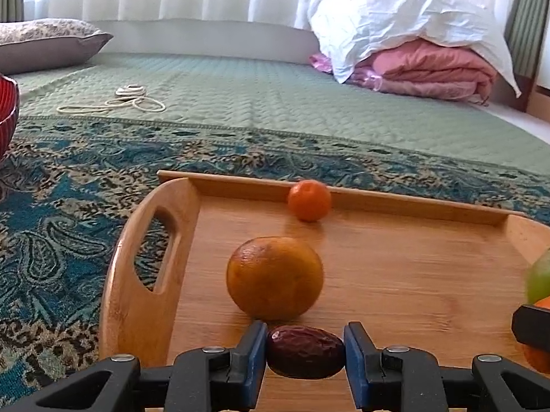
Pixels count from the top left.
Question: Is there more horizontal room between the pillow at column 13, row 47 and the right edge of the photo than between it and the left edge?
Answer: Yes

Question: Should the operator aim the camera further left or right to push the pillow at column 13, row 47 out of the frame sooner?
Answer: Right

